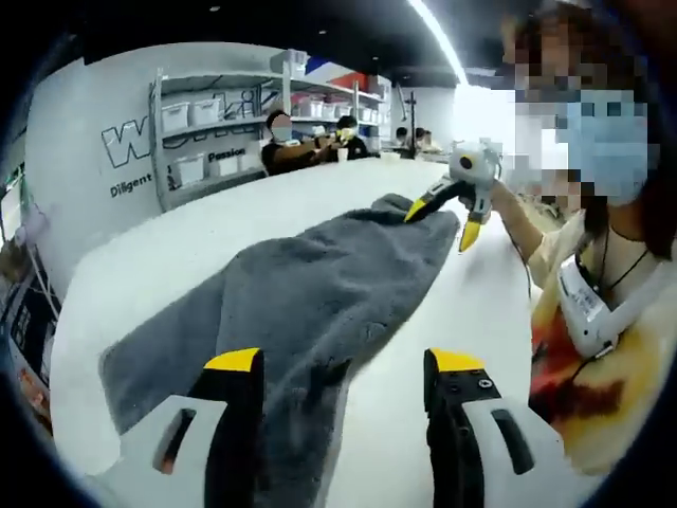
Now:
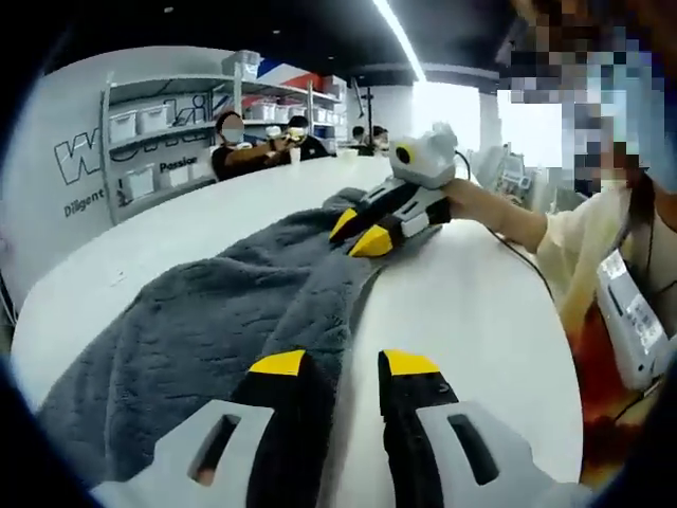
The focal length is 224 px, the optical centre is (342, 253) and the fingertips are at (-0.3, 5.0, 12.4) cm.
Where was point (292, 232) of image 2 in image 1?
[355, 224]
